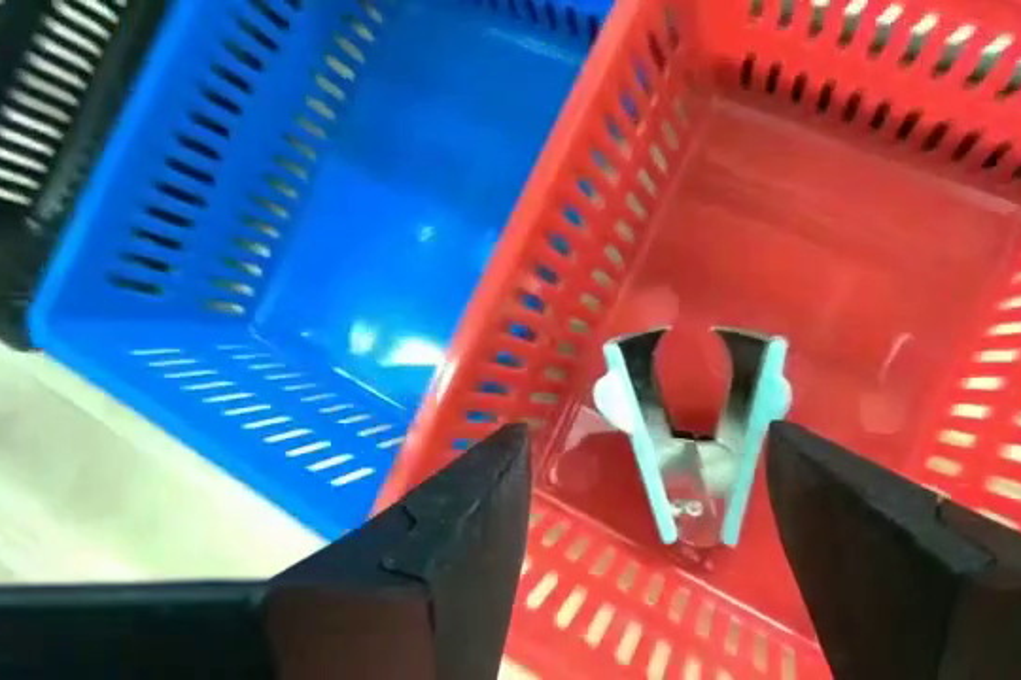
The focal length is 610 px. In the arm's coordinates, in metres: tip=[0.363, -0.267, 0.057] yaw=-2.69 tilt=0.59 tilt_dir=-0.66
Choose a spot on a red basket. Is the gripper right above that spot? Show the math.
Red basket: at (967, 284)
Where the gripper would land: (684, 446)
Gap right in the picture ≈ 0.067 m
Gap up in the picture ≈ 0.040 m
Picture right, in the arm's axes = (cos(yaw), sin(yaw)) = (cos(-2.69), sin(-2.69)) = (-0.900, -0.436)
Picture up, in the arm's axes = (-sin(yaw), cos(yaw)) = (0.436, -0.900)
Move = gap right × picture right + gap up × picture up = 0.067 × (-0.900, -0.436) + 0.040 × (0.436, -0.900) = (-0.043, -0.065) m
Target = tip + move = (0.363, -0.267) + (-0.043, -0.065) = (0.320, -0.332) m
Length of the move = √((-0.043)² + (-0.065)²) = 0.078 m
Lined up (within 0.02 m)? 0.078 ≥ 0.02, so no
